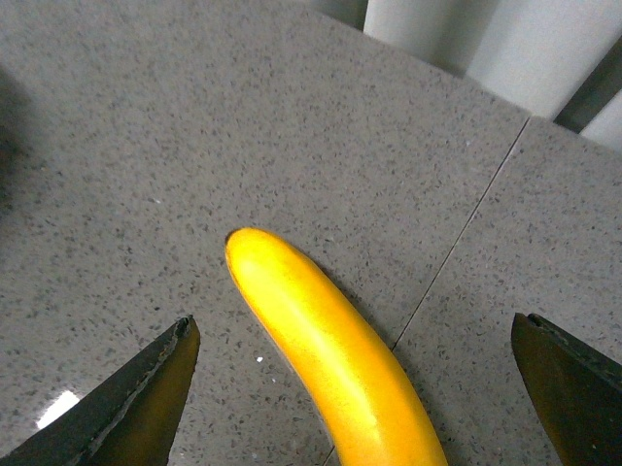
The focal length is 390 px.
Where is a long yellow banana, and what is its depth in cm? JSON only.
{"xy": [365, 398], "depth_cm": 13.9}
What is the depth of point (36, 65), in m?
0.274
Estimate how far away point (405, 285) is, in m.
0.199
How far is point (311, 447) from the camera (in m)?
0.166
